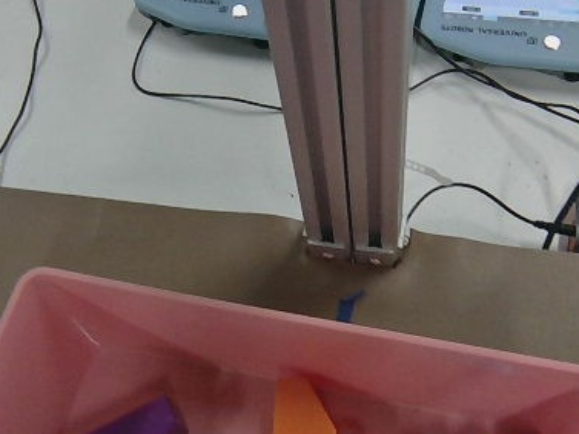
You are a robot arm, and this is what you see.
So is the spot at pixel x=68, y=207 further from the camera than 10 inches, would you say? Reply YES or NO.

YES.

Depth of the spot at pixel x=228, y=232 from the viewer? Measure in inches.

20.7

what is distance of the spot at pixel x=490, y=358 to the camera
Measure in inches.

13.9

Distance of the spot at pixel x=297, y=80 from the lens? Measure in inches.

13.5

